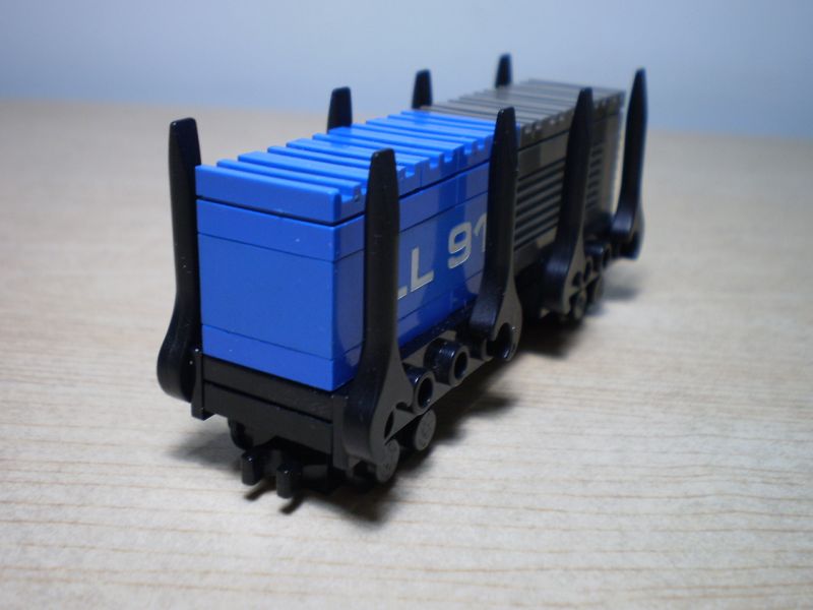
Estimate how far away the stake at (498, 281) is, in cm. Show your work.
Edges: (514, 114), (484, 357)
Physical span ≈ 2.8 cm
Span in the image = √((514 - 484)² + (357 - 114)²) = 245 px
Focal length ≈ 990 px
Distance = focal length × physical span / span in the image = 990 × 2.8 / 245 = 11.3 cm
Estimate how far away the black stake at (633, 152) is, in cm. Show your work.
Edges: (645, 70), (623, 258)
Physical span ≈ 2.9 cm
Span in the image = √((645 - 623)² + (258 - 70)²) = 189 px
Distance = focal length × physical span / span in the image = 990 × 2.9 / 189 = 15.2 cm
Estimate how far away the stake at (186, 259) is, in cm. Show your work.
Edges: (189, 117), (175, 398)
Physical span ≈ 2.9 cm
Span in the image = √((189 - 175)² + (398 - 117)²) = 281 px
Distance = focal length × physical span / span in the image = 990 × 2.9 / 281 = 10.2 cm
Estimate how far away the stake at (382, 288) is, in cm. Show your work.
Edges: (394, 153), (361, 461)
Physical span ≈ 2.9 cm
Span in the image = √((394 - 361)² + (461 - 153)²) = 310 px
Distance = focal length × physical span / span in the image = 990 × 2.9 / 310 = 9.3 cm
